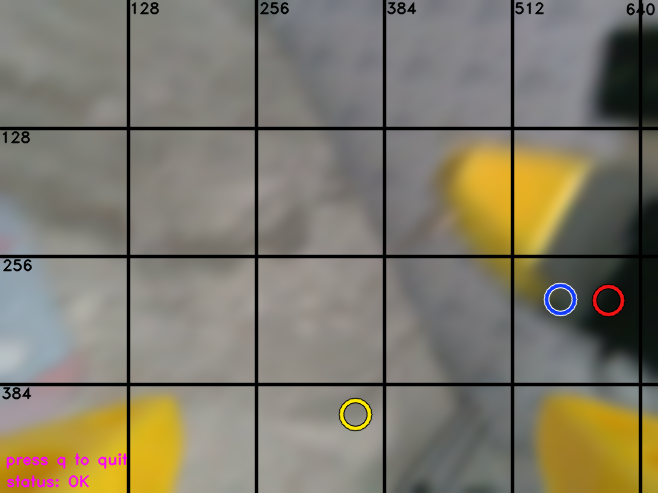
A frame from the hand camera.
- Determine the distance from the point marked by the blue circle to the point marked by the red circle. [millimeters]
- Somewhere around 29mm.
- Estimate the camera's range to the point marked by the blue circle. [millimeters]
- Maybe 164mm.
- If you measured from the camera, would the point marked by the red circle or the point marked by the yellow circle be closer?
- The point marked by the red circle, by the look of it.
